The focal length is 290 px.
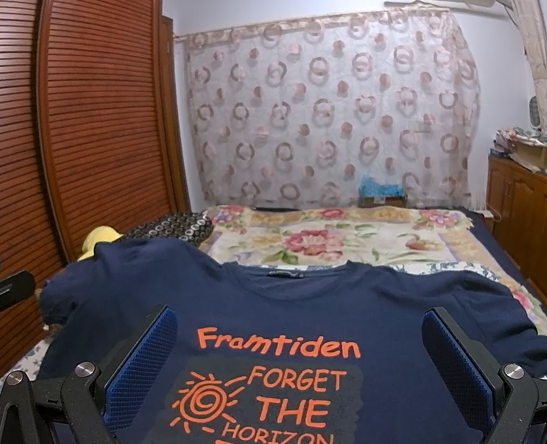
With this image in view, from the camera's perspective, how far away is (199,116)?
2232mm

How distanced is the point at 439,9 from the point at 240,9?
151.9 cm

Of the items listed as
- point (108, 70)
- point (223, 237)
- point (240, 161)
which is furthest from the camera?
point (240, 161)

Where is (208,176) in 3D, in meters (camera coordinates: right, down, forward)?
(-0.543, -0.381, 2.397)

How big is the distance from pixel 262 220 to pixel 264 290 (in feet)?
3.630

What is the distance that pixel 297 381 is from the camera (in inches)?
9.99

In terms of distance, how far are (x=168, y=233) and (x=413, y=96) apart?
193.6 cm

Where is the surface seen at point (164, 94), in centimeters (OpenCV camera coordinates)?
(-57.4, -64.8, 133.7)

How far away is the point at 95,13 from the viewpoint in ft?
2.585

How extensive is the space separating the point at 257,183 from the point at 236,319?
6.514 feet

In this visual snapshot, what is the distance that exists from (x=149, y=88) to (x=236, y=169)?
115.1 centimetres

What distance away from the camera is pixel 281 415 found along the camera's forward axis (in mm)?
218

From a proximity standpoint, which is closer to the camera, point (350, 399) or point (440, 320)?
point (440, 320)

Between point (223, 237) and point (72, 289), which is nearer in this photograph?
point (72, 289)

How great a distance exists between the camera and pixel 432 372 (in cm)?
22.8

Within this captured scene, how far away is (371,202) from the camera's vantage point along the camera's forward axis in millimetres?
1884

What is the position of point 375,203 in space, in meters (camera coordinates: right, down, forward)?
(0.671, -0.126, 1.860)

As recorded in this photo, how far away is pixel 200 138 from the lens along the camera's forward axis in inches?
90.41

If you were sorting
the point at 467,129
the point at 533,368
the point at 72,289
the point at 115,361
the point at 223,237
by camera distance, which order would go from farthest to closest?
the point at 467,129 → the point at 223,237 → the point at 72,289 → the point at 533,368 → the point at 115,361

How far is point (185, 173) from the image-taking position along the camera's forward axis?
2427 mm

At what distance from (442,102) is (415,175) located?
586mm

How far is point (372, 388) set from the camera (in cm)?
23.0

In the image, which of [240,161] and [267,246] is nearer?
[267,246]
